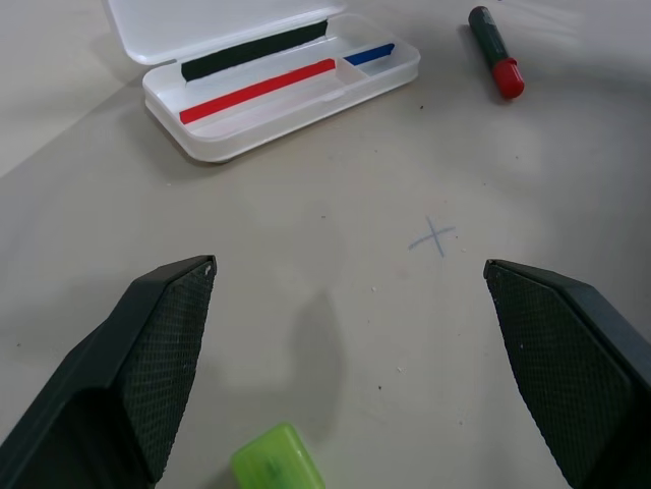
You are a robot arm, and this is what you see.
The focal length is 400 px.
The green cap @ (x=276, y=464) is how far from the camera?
around 123 millimeters
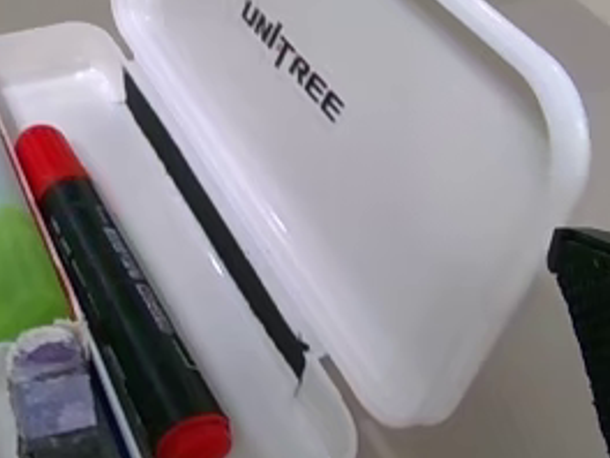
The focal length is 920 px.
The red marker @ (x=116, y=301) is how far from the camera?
around 199 millimeters
